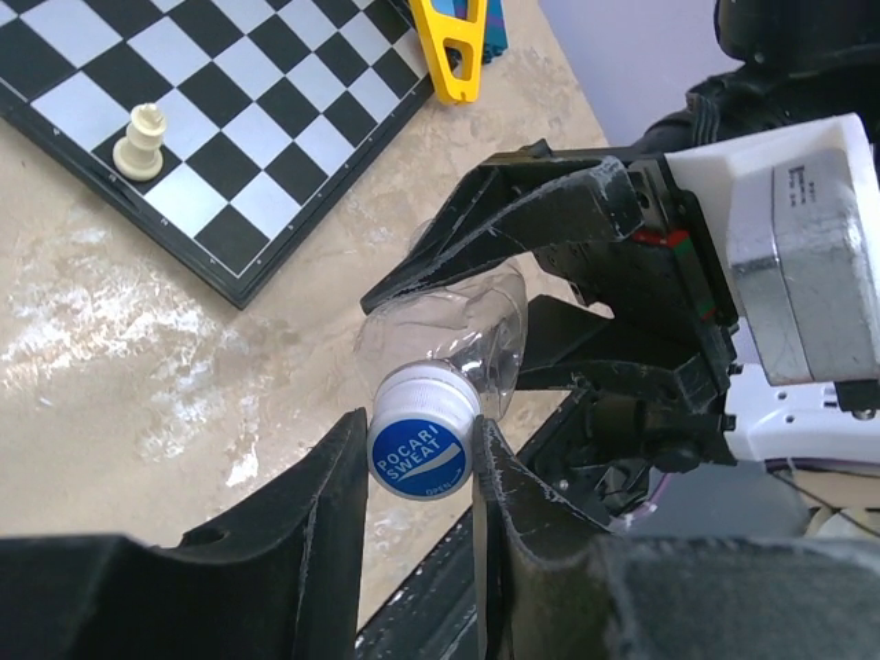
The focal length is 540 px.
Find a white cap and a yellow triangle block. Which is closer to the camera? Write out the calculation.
White cap: pixel (426, 409), depth ≈ 13.9 cm
Yellow triangle block: pixel (442, 30), depth ≈ 45.3 cm
Compare the depths: 13.9 < 45.3
Closer: white cap
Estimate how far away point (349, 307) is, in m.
0.411
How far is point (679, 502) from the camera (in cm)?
60.7
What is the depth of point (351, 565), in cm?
10.1
